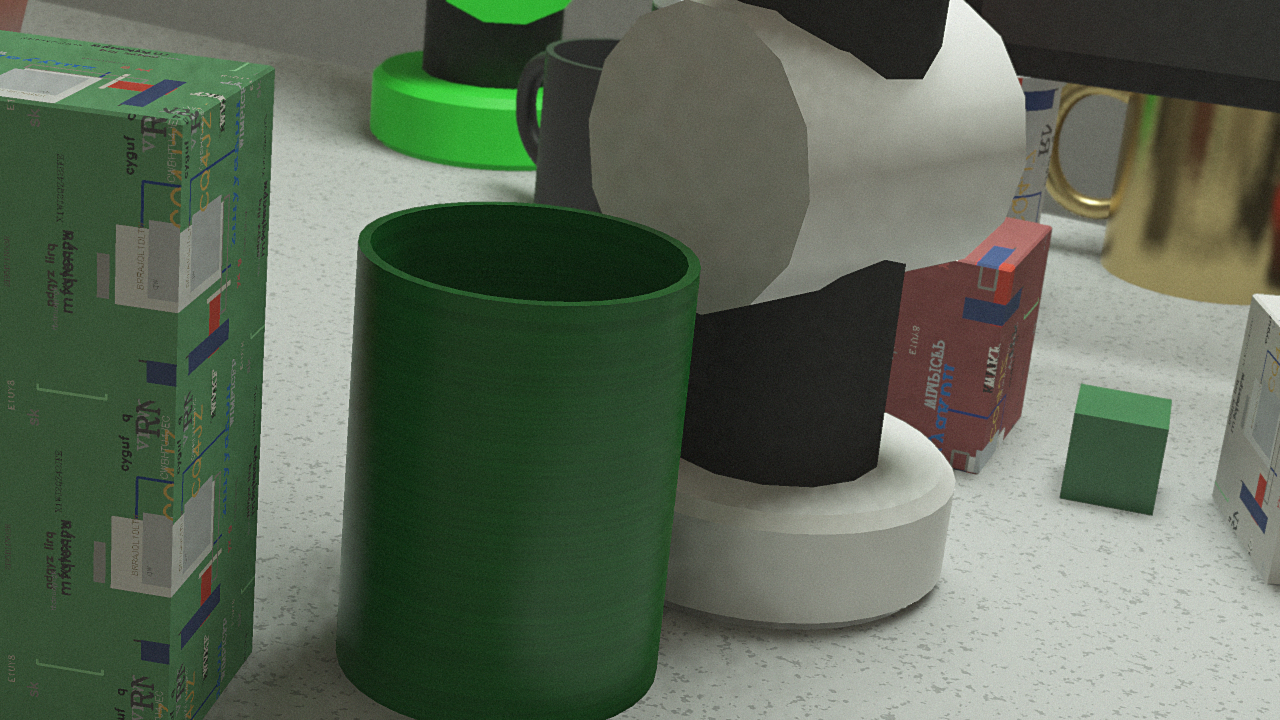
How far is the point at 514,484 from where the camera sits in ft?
1.676

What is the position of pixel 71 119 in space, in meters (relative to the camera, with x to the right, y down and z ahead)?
(-0.119, -0.050, 0.454)

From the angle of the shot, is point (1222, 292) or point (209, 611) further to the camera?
point (1222, 292)

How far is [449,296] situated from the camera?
19.63 inches

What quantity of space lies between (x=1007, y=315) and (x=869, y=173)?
0.162 meters

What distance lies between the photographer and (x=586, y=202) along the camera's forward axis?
914 mm

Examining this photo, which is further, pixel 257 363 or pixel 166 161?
pixel 257 363

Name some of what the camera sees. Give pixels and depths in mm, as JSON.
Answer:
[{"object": "block", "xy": [1116, 449], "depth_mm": 702}]

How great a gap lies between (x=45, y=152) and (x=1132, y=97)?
0.603m

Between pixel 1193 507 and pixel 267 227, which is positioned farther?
pixel 1193 507

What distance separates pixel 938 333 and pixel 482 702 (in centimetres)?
24.8

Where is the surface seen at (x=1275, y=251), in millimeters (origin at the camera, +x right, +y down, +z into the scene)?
(275, -47, 936)

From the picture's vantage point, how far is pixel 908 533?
0.604m

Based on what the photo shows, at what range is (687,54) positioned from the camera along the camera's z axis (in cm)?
57.3

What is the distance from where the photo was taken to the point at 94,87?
47.1 cm

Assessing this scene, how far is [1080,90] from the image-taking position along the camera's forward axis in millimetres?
964

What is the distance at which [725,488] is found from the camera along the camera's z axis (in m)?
0.603

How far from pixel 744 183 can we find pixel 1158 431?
0.204 metres
